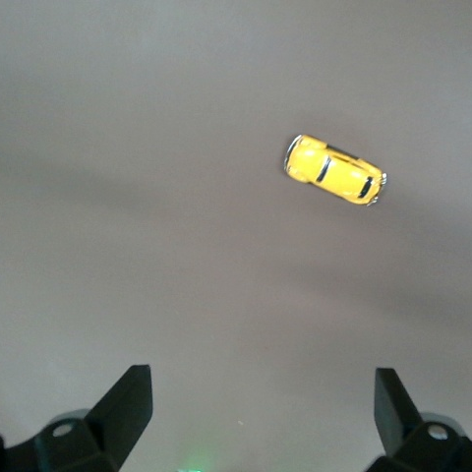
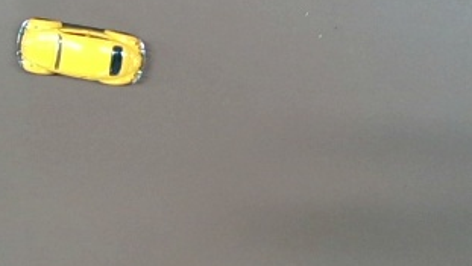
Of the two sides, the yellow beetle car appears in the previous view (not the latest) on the right.
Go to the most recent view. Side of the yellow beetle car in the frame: left.
